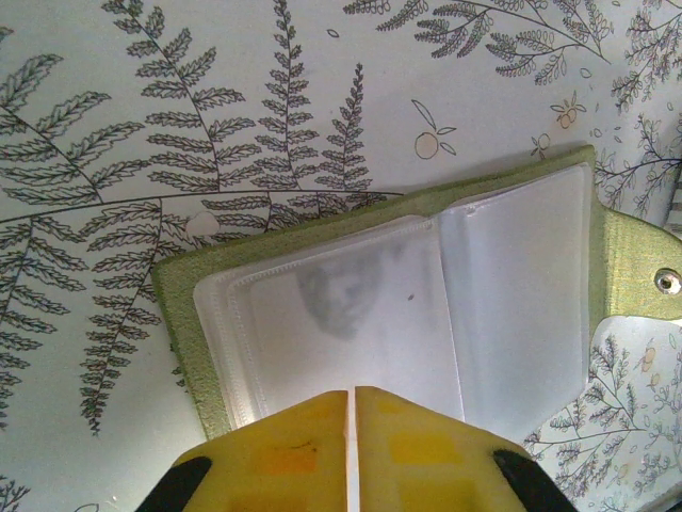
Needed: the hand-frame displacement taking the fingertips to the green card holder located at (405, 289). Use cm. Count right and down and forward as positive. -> (1.5, -1.4, 3.0)
